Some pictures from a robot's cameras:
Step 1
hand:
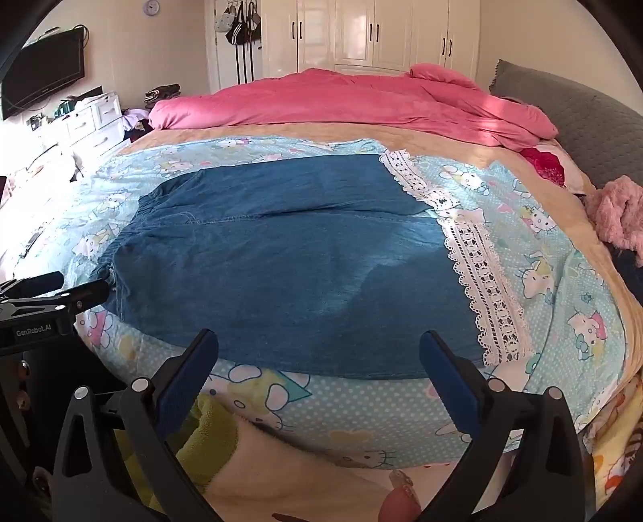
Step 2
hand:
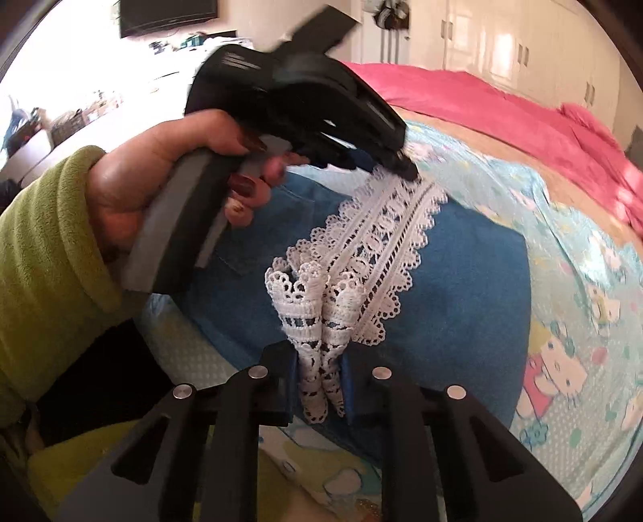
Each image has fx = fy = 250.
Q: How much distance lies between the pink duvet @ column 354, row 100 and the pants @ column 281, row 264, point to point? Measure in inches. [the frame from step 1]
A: 28.9 in
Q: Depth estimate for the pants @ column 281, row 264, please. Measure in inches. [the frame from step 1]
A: 9.9 in
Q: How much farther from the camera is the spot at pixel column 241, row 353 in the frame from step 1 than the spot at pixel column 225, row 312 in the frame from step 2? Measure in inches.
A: 1.2 in
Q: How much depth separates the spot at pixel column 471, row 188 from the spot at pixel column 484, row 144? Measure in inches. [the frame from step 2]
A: 6.2 in
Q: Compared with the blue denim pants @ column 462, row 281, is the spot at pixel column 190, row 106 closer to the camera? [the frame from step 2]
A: yes
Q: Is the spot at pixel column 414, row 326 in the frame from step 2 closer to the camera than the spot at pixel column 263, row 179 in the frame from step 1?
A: yes
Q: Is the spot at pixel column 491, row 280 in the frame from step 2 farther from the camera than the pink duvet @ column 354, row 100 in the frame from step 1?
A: no
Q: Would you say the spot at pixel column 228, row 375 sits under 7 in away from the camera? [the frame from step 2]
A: yes
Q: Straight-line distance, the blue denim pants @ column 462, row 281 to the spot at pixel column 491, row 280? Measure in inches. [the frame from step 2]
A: 1.2 in
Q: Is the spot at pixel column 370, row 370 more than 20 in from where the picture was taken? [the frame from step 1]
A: no
